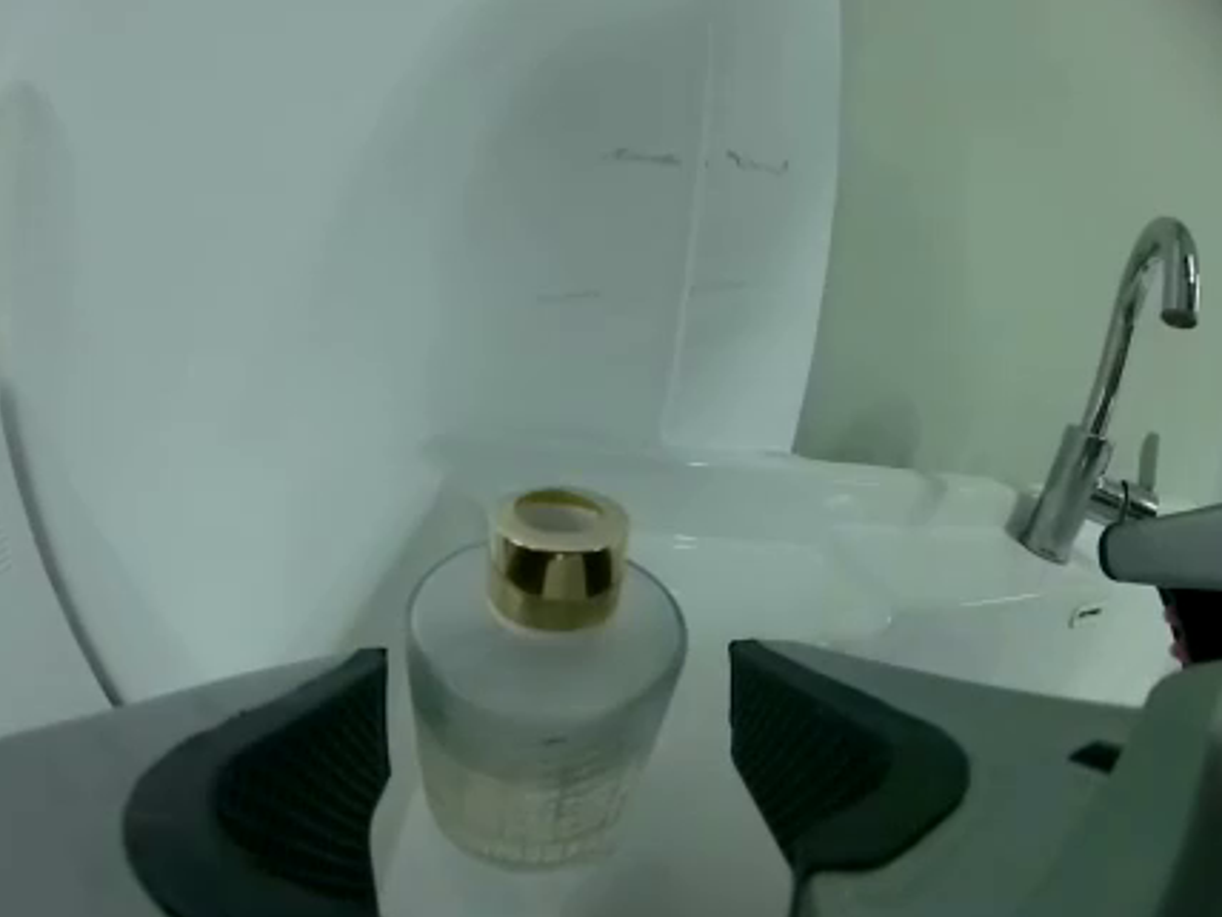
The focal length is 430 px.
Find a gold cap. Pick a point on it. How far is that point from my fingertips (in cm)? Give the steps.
Where the fingertips would meet: pixel (593, 642), depth ≈ 11.0 cm
Gold cap: pixel (555, 538), depth ≈ 8.4 cm
Forward = object depth − fingertip depth = 8.4 − 11.0 = -2.6 cm
Right of the fingertips ≈ -1.0 cm
Down from the fingertips ≈ -3.5 cm
Total distance = √(forward² + right² + down²) = √((-2.6)² + (-1.0)² + (-3.5)²) = 4.5 cm
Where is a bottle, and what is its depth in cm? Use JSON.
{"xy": [543, 647], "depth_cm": 8.1}
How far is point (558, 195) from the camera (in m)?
0.259
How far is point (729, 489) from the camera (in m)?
0.274
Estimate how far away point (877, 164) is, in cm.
34.4
